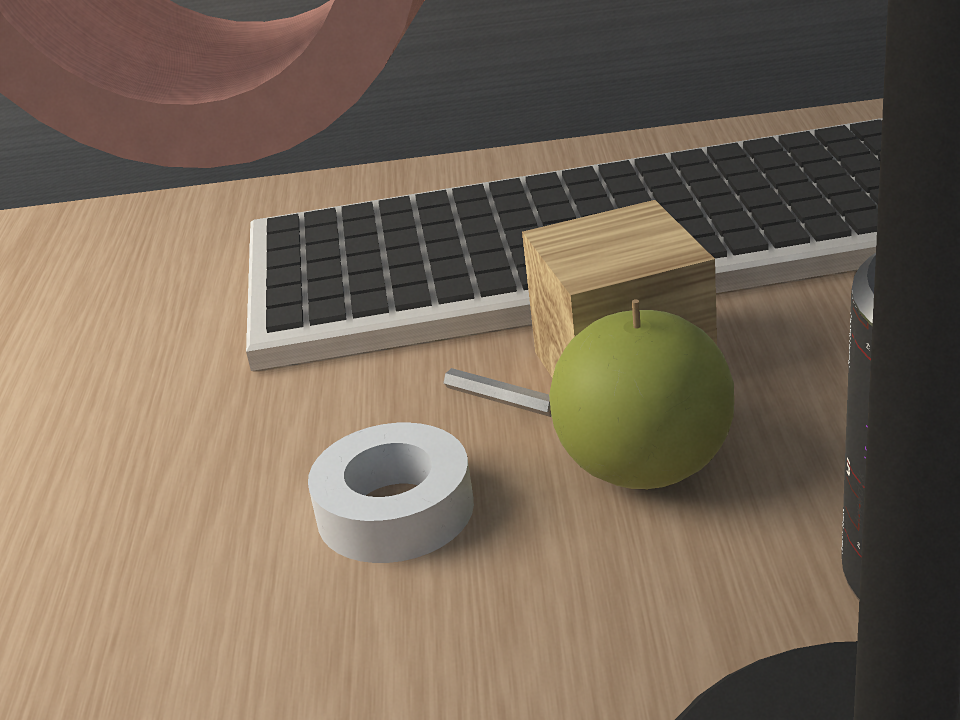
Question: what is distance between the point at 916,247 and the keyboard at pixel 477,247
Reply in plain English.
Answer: Approximately 39.1 centimeters.

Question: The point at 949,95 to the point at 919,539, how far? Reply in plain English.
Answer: Just about 9.7 centimeters.

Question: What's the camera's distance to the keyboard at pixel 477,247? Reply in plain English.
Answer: Somewhere near 62.5 centimeters.

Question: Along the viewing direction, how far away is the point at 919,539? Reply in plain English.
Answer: It's roughly 27.8 centimeters from the lens.

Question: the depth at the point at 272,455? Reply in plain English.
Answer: The camera is 53.2 centimeters from the point at 272,455.

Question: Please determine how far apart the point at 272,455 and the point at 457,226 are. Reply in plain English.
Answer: Close to 17.4 centimeters.

